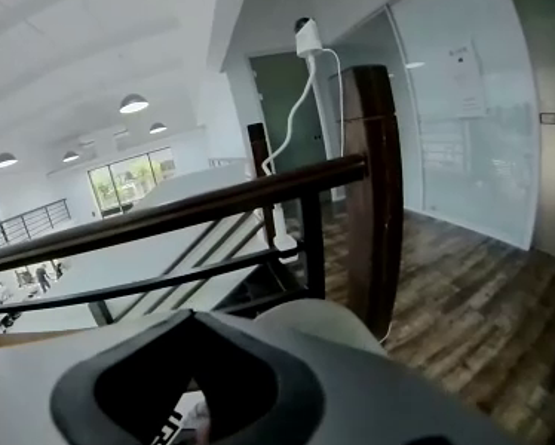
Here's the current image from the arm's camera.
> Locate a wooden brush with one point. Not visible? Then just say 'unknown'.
unknown
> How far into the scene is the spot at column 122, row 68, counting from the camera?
approximately 10.1ft
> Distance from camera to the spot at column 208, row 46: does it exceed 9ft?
no
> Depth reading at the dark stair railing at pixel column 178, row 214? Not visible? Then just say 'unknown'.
approximately 1.7ft
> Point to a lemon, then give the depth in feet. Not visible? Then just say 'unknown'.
unknown
